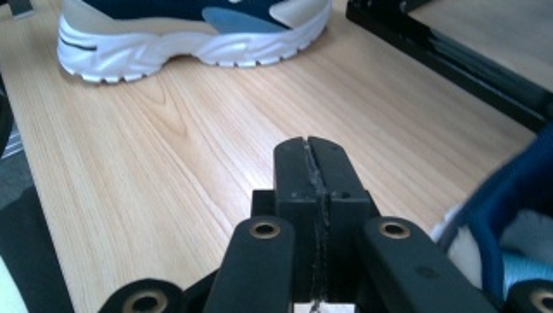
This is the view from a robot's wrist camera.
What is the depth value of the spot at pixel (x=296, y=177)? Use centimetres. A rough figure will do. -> 9 centimeters.
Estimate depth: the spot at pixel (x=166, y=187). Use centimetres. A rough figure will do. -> 24 centimeters.
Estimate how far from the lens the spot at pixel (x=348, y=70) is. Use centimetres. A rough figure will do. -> 29 centimeters.
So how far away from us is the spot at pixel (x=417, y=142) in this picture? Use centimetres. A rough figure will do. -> 24 centimeters.
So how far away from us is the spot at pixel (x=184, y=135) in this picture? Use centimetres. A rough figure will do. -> 26 centimeters.
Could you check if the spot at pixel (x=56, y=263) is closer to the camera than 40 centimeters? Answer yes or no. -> Yes.
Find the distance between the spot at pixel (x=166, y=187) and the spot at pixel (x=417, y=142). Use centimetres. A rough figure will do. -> 16 centimeters.
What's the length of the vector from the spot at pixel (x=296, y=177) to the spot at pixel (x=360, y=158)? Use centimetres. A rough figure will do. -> 16 centimeters.
